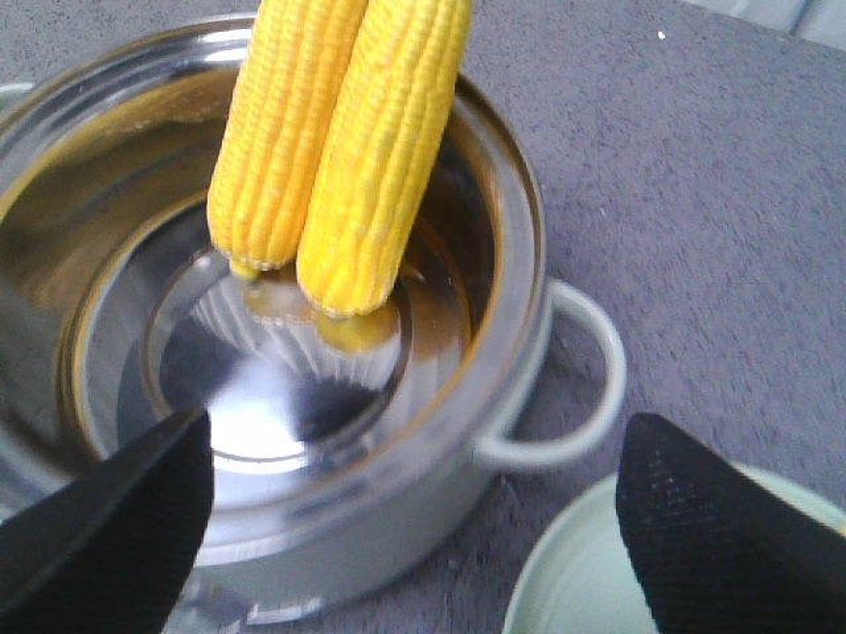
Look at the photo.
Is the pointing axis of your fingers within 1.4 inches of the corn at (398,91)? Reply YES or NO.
NO
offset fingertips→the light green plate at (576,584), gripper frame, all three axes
right 2.8 inches, down 6.3 inches, forward 5.1 inches
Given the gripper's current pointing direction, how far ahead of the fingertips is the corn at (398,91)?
~6.4 inches
